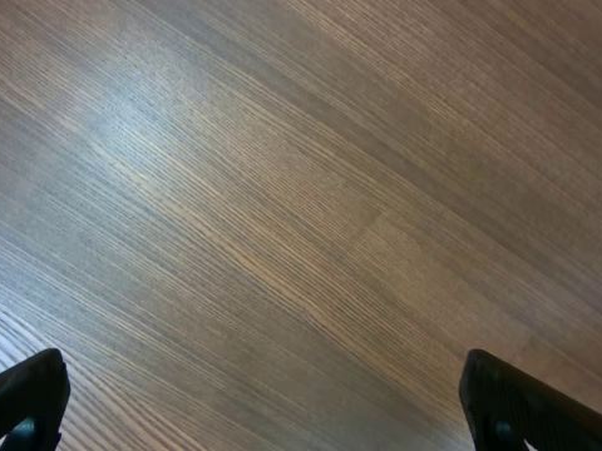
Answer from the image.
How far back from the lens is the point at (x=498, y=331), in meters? 0.338m
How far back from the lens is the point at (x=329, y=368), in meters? 0.314m
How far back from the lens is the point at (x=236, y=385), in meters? 0.301m
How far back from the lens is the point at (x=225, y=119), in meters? 0.298m
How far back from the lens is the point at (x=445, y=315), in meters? 0.330m
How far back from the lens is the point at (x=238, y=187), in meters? 0.300m
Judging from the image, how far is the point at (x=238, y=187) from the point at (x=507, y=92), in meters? 0.228m
